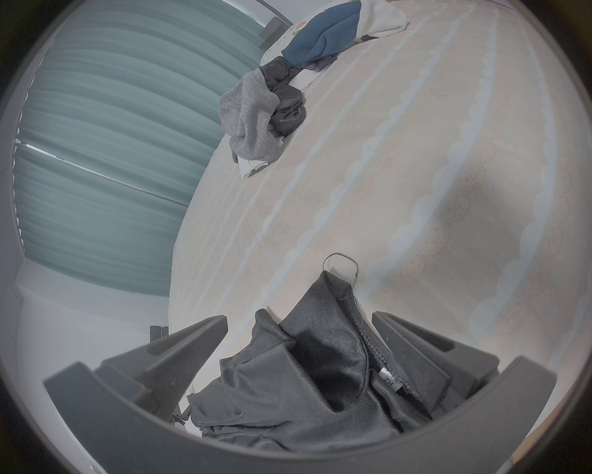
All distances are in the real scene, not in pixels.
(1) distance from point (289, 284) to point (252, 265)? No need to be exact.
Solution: ~79 mm.
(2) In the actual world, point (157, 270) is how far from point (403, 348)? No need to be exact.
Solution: ~2376 mm.
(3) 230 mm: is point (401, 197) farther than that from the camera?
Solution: No.
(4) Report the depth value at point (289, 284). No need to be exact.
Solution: ~169 mm.
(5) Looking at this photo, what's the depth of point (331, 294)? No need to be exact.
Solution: ~121 mm.
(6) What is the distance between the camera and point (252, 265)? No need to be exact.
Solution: ~225 mm.
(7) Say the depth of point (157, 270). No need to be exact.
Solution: ~1585 mm.
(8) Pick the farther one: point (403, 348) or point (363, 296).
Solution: Point (363, 296).
